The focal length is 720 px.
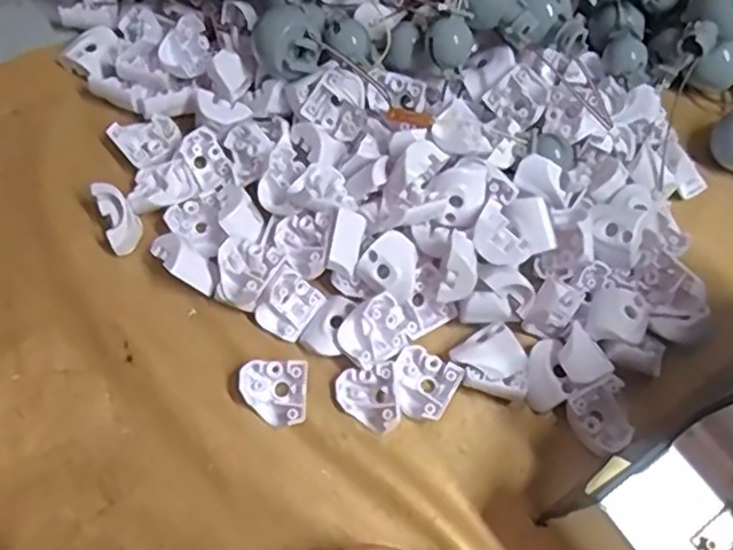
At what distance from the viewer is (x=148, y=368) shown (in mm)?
362

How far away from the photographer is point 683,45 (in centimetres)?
41.5

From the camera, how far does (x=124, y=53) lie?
0.417 m

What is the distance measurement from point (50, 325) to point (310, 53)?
0.198m

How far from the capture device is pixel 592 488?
0.275 meters

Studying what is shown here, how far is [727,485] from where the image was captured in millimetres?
274

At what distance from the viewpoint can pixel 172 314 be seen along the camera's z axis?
1.228 ft

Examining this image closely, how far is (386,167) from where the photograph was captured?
37.1 cm

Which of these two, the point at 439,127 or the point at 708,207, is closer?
the point at 439,127

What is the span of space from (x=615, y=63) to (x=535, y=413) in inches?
8.51

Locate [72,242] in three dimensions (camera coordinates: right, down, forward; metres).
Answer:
(-0.160, -0.018, 0.390)

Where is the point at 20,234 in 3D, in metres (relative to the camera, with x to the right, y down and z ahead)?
(-0.190, -0.022, 0.394)

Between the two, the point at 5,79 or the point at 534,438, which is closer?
the point at 534,438

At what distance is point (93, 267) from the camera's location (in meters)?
0.382

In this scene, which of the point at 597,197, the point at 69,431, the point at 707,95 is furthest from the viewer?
the point at 707,95

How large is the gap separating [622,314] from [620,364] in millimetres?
26

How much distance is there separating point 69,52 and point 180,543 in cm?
29.3

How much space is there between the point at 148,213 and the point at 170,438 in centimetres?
12.5

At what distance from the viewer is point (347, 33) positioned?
393 mm

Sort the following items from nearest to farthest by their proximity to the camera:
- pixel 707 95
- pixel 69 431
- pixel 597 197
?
pixel 69 431 < pixel 597 197 < pixel 707 95

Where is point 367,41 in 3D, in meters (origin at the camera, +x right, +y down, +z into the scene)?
(0.000, -0.130, 0.399)

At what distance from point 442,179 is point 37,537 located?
258mm

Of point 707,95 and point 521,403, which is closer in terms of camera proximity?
point 521,403
